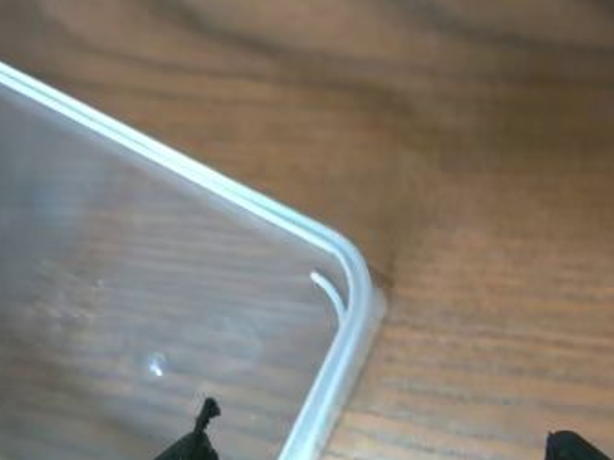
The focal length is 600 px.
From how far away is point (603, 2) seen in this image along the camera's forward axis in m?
0.246

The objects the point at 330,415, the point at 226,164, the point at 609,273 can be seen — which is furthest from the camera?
the point at 226,164

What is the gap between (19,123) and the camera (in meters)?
0.327

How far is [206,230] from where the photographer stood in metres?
0.286

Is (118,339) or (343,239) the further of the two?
(118,339)

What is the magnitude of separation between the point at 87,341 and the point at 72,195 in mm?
73

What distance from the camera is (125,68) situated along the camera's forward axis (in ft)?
1.028

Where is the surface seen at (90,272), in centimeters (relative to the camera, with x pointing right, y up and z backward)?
(-10.3, -2.1, -30.1)

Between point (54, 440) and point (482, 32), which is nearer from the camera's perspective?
point (482, 32)

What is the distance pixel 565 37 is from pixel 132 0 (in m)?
0.212

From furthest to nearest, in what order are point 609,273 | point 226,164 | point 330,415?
point 226,164 → point 330,415 → point 609,273

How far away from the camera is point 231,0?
301 mm

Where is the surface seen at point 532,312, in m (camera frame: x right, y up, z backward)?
(0.094, -0.034, -0.236)

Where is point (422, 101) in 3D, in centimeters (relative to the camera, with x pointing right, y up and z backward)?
(5.2, 5.7, -26.4)

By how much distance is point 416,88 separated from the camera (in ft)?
0.872

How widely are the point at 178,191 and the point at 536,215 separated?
0.542 feet

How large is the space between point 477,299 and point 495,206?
0.041 meters

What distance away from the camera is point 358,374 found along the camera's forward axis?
0.835 feet

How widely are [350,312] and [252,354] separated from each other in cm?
4.9

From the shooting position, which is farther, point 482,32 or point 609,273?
point 482,32

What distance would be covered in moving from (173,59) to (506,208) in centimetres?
17.7

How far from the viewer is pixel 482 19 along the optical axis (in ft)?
0.858

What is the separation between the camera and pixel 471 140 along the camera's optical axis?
255 millimetres
